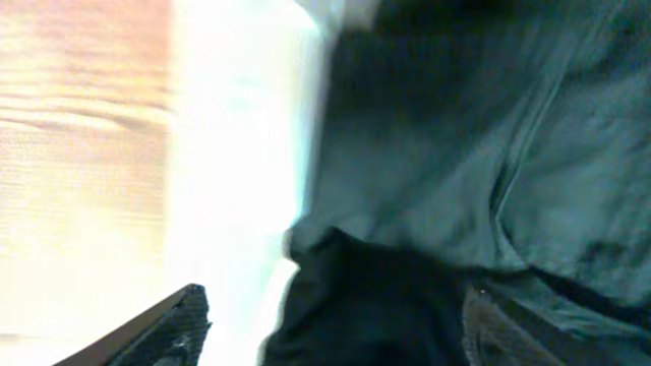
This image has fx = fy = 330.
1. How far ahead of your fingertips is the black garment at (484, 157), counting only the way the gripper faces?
135 millimetres
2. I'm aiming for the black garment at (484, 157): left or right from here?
right
